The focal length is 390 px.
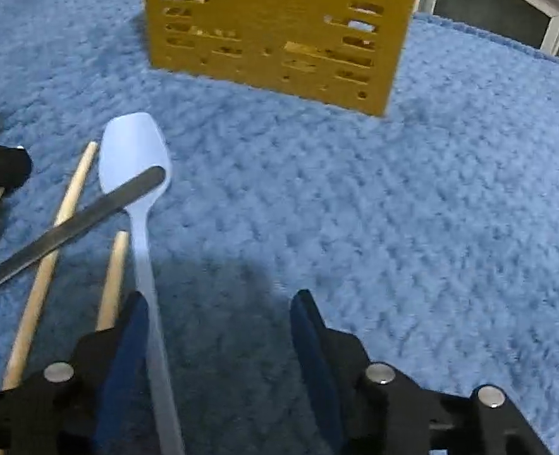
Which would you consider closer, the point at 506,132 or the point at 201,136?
the point at 201,136

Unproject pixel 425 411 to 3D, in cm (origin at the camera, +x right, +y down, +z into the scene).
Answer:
(3.1, 3.7, 6.9)

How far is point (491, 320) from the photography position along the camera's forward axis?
14.7 cm

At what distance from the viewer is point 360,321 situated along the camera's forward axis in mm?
142

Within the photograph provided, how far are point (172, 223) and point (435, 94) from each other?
0.198 metres

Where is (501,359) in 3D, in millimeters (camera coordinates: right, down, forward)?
(93, 55, 136)

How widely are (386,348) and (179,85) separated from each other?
183mm

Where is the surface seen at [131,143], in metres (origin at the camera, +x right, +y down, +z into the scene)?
(-0.070, -0.040, 0.172)

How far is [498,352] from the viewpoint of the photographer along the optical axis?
0.138 meters

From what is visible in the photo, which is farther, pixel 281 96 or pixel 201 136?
pixel 281 96

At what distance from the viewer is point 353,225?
0.553 ft

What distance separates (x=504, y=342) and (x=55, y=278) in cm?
18.6

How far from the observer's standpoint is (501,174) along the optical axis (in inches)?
8.00

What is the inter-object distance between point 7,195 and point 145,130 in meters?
0.078

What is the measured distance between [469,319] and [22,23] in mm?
412

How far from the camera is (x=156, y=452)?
0.344ft

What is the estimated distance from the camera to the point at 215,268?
14.8 centimetres

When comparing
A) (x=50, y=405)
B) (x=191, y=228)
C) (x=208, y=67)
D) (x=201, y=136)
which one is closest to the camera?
(x=50, y=405)

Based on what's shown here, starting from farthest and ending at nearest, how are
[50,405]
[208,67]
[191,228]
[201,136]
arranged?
1. [208,67]
2. [201,136]
3. [191,228]
4. [50,405]

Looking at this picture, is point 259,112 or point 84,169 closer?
point 84,169

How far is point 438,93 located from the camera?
0.246 meters

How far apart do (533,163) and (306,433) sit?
215 mm

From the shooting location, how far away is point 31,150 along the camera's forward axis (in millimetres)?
173
